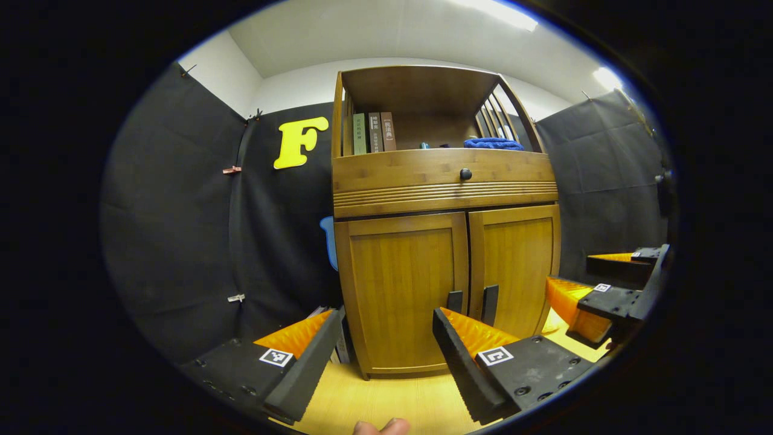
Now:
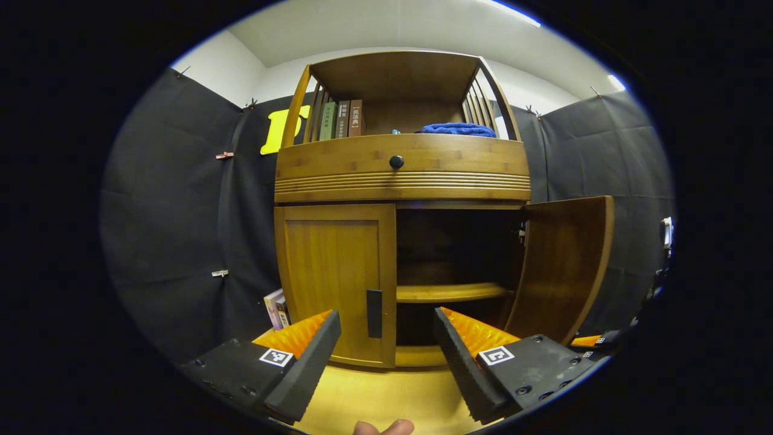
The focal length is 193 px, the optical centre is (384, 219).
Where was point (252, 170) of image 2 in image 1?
[265, 186]
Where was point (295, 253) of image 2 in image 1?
[362, 269]
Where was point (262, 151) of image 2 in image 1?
[276, 165]
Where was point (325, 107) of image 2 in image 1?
[355, 119]
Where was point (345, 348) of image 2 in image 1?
[411, 356]
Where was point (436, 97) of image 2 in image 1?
[454, 111]
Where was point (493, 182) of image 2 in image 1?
[533, 189]
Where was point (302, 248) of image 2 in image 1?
[372, 263]
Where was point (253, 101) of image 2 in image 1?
[259, 111]
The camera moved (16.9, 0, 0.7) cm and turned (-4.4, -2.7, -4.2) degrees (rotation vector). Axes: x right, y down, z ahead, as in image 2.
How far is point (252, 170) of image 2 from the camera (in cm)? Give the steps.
Match in image 1: (265, 186)
Lens distortion: too large to triangulate
Depth ≈ 83.0 cm
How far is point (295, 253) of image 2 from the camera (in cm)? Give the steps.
Match in image 1: (362, 269)
Lens distortion: too large to triangulate
Depth ≈ 40.2 cm
